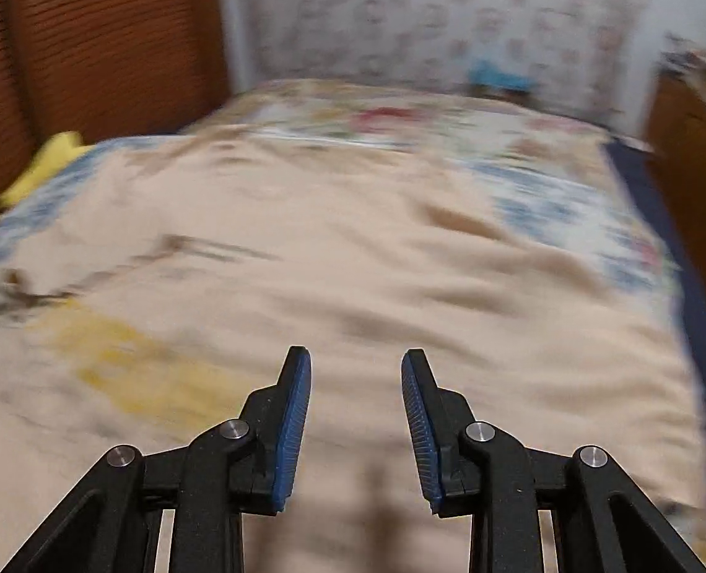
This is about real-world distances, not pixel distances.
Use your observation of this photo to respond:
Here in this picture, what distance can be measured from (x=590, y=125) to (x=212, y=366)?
1480 millimetres

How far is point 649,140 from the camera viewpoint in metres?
1.49

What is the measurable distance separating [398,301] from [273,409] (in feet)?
0.47

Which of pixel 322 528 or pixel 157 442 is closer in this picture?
pixel 322 528

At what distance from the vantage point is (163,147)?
0.39 meters

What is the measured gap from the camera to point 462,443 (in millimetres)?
77

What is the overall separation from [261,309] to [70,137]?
0.71 meters

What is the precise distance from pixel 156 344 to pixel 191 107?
1.25 m

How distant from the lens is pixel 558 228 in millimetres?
276

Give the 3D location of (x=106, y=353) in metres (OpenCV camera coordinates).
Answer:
(-0.149, 0.043, 0.195)

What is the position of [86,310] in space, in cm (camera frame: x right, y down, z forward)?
(-18.6, 2.0, 22.0)

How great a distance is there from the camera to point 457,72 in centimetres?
174.0

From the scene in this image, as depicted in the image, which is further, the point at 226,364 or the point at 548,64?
the point at 548,64

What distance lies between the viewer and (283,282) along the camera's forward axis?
0.24 meters

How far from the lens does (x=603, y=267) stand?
0.24m

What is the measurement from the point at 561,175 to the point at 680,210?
95.3 cm

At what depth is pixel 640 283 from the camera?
228 millimetres

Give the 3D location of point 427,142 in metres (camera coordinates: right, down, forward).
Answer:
(0.210, -0.402, 1.000)

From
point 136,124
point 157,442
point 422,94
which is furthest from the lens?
point 422,94

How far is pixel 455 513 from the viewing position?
0.07 m

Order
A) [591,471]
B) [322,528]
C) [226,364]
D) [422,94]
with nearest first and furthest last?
[591,471], [322,528], [226,364], [422,94]

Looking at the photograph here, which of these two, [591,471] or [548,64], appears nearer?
[591,471]

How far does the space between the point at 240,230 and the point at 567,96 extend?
2.03m
